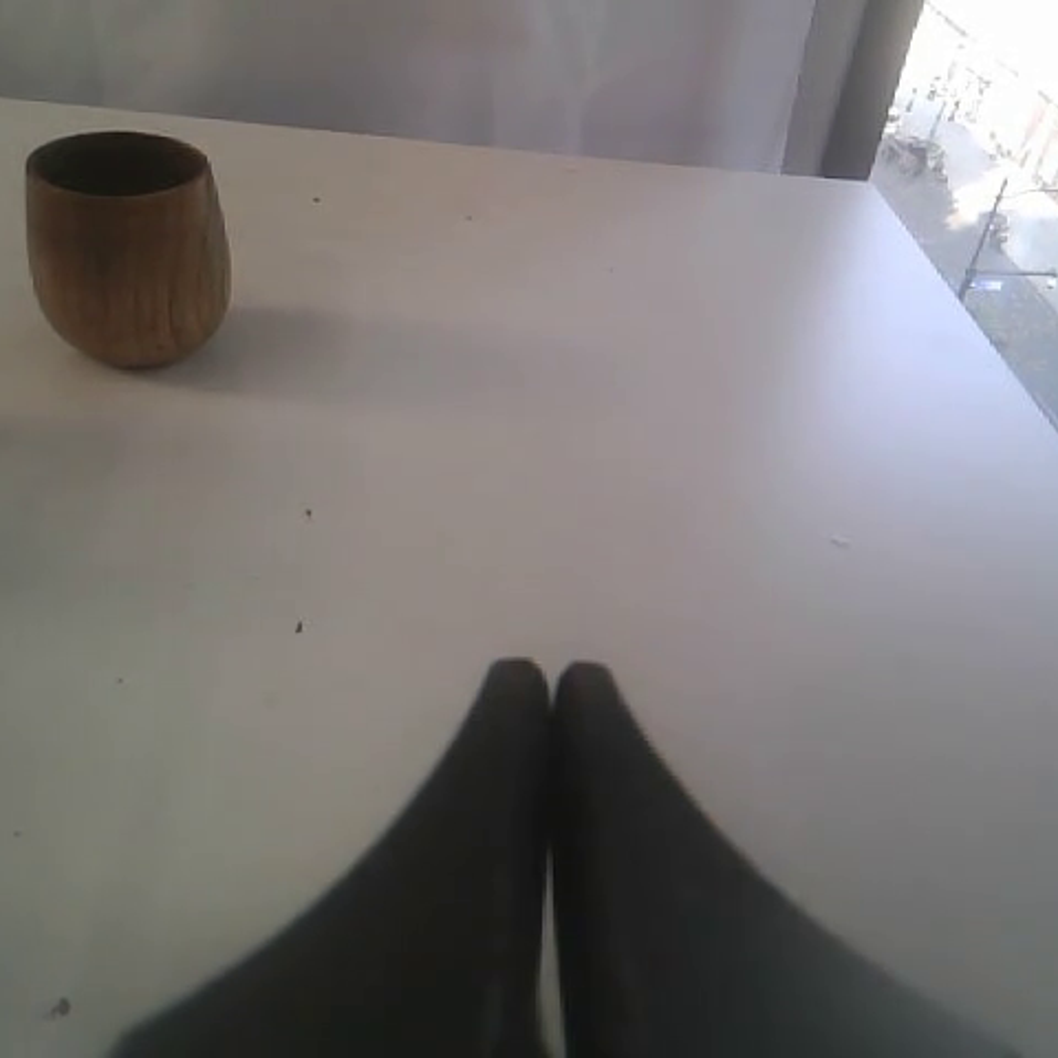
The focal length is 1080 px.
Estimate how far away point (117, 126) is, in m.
0.678
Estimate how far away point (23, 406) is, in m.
0.426
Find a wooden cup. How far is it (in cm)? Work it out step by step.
Location: (128, 245)
Edge pixels: (123, 132), (133, 368)
Apparent size = √((133 - 123)² + (368 - 132)²) = 236 px
Physical size ≈ 9.7 cm
Distance from the camera = focal length · physical size / apparent size = 1080 · 9.7 / 236 = 44.4 cm
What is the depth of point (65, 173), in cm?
43.8
